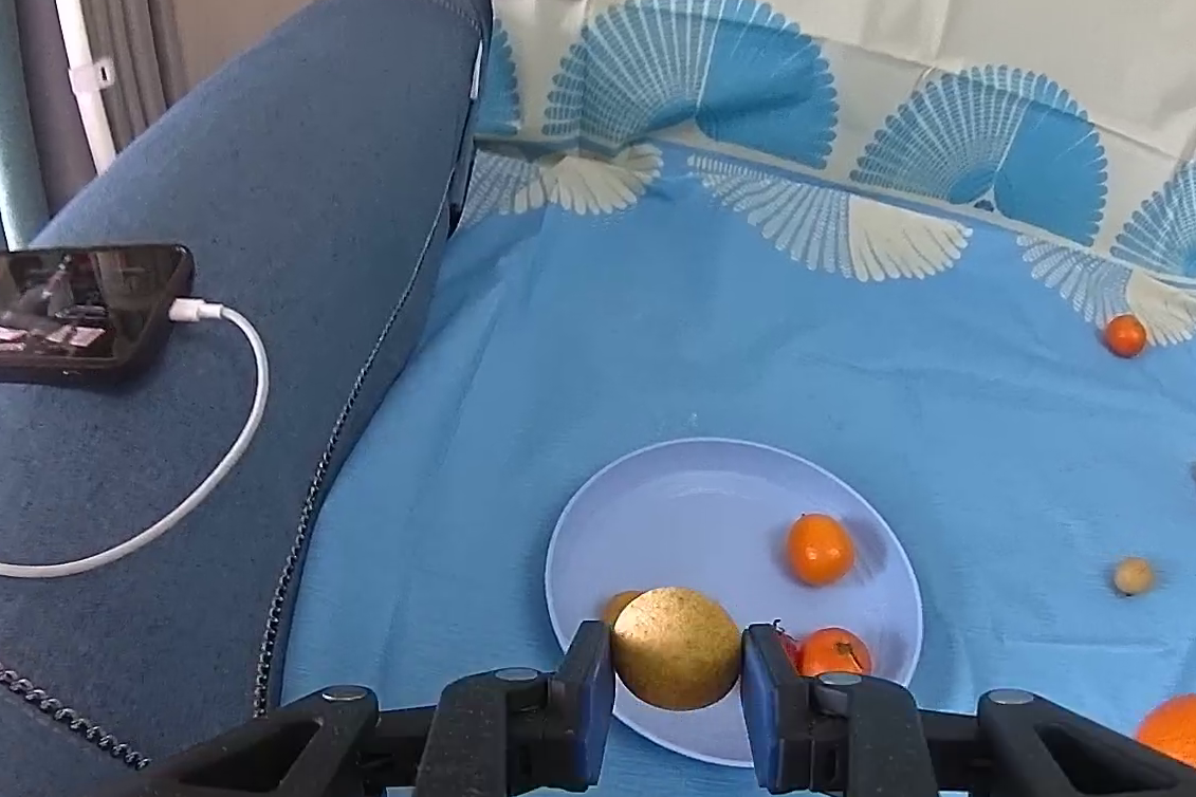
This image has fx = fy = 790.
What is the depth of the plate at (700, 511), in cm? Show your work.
Real span ≈ 19.4 cm
Opposite edges: (552, 534), (913, 571)
Apparent span = √((913 − 552)² + (571 − 534)²) = 363 px
Distance = focal length × real span ÷ apparent span = 790 × 19.4 ÷ 363 = 42.2 cm
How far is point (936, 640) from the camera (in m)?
0.409
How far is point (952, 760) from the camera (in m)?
0.093
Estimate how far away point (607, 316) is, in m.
0.540
